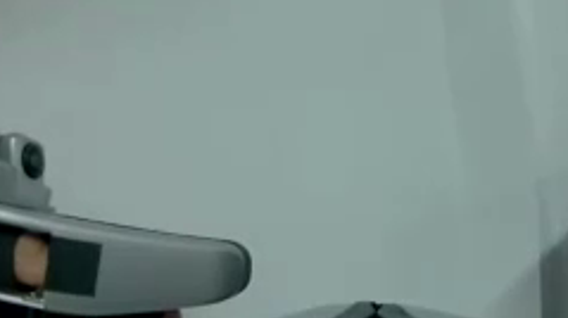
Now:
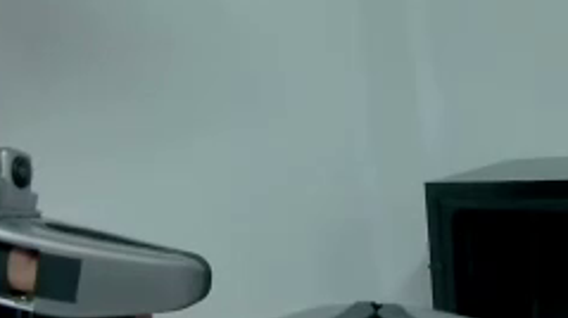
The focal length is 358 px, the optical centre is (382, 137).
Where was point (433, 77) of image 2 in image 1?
[538, 26]
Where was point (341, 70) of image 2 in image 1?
[414, 21]
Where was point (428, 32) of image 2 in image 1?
out of view
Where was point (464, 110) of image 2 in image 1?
out of view
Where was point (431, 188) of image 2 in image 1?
out of view
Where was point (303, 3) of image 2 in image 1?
out of view
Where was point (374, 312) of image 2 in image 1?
on the gripper
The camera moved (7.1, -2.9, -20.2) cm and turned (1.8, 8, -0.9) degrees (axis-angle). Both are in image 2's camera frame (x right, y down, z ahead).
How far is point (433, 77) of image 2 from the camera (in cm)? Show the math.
Match in image 1: (538, 26)
Lens distortion: too large to triangulate
Depth ~ 82.3 cm
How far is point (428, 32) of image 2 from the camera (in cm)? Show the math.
Match in image 1: out of view, so can't triangulate
Depth ~ 82.4 cm
